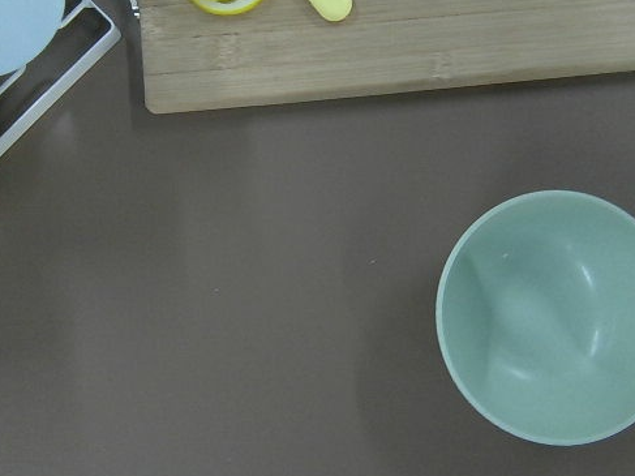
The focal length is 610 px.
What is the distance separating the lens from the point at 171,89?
37.4 cm

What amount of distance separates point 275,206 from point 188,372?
116 mm

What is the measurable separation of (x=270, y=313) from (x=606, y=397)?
0.662 feet

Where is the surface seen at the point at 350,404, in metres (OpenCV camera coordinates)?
(0.020, 0.103, 0.376)

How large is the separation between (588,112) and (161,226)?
285 millimetres

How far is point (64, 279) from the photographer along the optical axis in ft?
1.250

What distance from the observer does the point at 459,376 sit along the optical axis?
32.4 cm

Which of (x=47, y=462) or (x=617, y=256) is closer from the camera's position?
(x=617, y=256)

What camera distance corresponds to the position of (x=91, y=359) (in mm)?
377

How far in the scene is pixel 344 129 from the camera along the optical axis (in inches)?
15.34

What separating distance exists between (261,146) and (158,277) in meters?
0.105

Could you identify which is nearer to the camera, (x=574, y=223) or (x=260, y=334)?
(x=574, y=223)

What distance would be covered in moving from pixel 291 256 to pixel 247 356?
0.223ft

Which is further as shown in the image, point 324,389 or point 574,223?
point 324,389

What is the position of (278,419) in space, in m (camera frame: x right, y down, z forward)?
(-0.024, 0.111, 0.375)

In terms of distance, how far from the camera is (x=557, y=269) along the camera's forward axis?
1.231 ft

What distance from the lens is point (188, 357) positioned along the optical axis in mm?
378

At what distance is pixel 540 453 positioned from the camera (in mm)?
375

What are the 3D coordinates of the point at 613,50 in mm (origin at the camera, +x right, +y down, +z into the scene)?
(188, -119, 380)

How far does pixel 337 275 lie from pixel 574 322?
150 mm

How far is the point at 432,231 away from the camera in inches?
15.17
